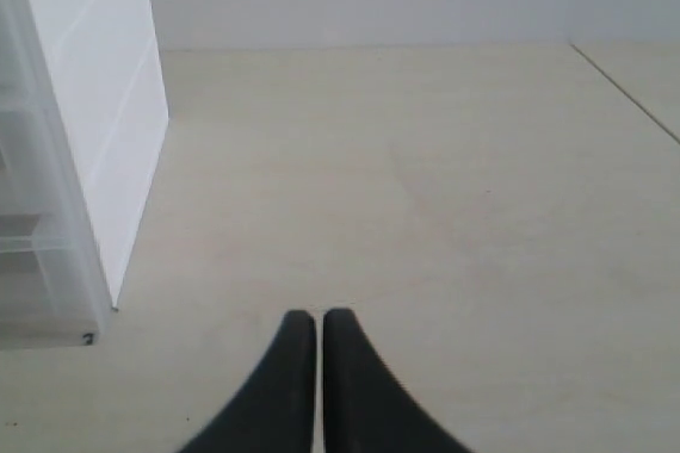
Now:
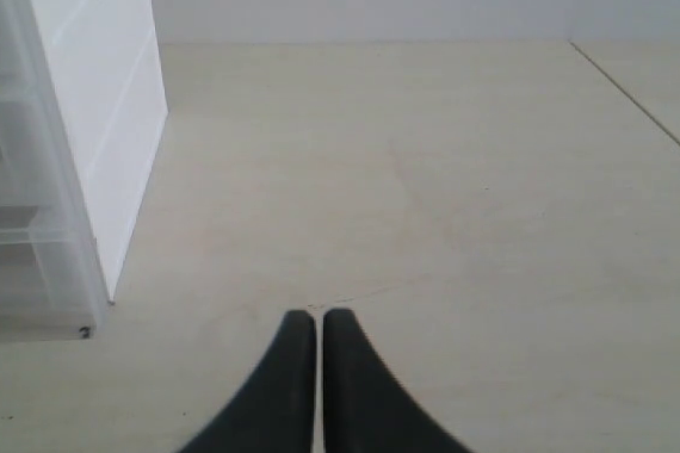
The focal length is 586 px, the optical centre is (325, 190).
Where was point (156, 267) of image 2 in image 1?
[159, 273]
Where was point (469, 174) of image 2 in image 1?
[470, 177]
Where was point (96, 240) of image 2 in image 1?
[98, 247]
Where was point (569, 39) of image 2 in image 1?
[569, 41]
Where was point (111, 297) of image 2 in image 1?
[114, 303]
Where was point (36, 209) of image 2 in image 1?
[38, 217]
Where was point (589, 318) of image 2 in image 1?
[591, 320]
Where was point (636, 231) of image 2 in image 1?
[638, 232]
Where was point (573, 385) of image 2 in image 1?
[575, 387]
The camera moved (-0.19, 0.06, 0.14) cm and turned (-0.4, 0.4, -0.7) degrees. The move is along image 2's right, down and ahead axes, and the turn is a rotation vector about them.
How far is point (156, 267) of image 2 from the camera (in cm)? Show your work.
Same point in image 1: (159, 273)
Lens distortion: small
Without the rotation = (159, 273) rotated by (0.4, -0.4, 0.7) degrees = (154, 267)
Disparity in x = 154 - 156 = -2 px, too small to triangulate
Depth ~ 36.6 cm
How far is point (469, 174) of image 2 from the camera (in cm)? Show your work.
Same point in image 1: (470, 177)
Lens distortion: small
Without the rotation = (470, 177) rotated by (0.4, -0.4, 0.7) degrees = (466, 175)
Disparity in x = 466 - 469 = -3 px, too small to triangulate
Depth ~ 45.8 cm
